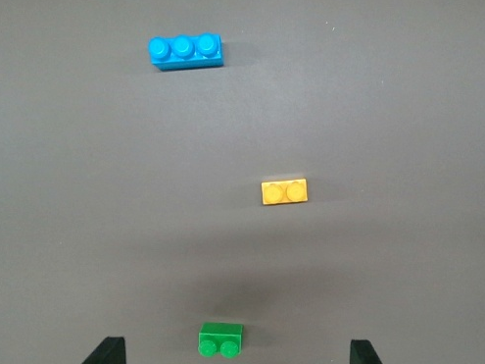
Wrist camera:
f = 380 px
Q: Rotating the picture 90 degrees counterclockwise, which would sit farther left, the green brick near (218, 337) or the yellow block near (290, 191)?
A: the yellow block
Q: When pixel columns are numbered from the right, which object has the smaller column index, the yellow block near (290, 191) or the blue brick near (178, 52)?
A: the yellow block
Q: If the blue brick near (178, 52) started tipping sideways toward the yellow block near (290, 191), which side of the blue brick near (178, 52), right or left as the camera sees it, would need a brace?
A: right
